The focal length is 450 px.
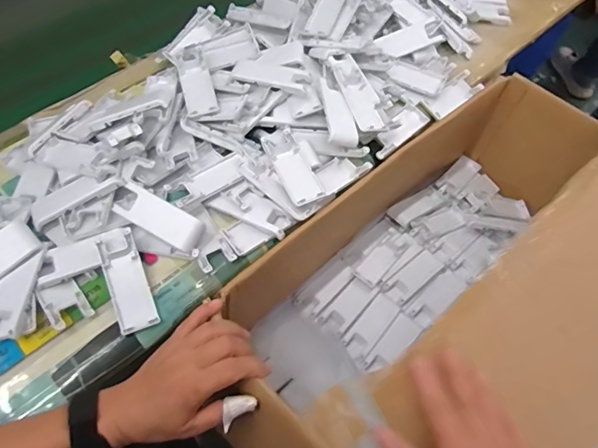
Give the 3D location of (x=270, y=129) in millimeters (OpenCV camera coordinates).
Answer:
(-38, -124, 594)

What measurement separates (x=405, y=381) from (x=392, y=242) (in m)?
0.38

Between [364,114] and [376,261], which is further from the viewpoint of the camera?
[376,261]

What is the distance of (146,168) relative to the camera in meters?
0.53

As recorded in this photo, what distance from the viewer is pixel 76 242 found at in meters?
0.47

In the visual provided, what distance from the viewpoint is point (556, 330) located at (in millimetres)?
429

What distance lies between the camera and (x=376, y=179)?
1.843ft

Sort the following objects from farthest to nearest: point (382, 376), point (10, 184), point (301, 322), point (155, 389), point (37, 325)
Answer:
1. point (301, 322)
2. point (10, 184)
3. point (37, 325)
4. point (155, 389)
5. point (382, 376)

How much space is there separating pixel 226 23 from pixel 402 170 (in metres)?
0.33

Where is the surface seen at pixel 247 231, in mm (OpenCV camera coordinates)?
(-59, 8, 519)

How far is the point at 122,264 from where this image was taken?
463 mm

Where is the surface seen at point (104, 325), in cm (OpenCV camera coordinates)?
(-19.7, 10.3, 44.8)

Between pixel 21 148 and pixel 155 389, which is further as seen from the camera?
pixel 21 148

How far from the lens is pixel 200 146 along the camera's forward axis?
0.55m

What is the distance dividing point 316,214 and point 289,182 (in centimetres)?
5.3

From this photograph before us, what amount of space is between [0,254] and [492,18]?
784mm

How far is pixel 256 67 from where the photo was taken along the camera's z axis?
1.985ft

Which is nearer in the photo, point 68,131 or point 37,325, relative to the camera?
point 37,325

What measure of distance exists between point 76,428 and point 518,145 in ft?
2.36

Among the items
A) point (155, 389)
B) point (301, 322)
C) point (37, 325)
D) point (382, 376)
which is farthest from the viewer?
point (301, 322)

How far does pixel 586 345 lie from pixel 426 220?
33.4 cm

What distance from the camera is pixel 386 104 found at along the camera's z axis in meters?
0.60

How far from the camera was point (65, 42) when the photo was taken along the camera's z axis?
69.1 cm
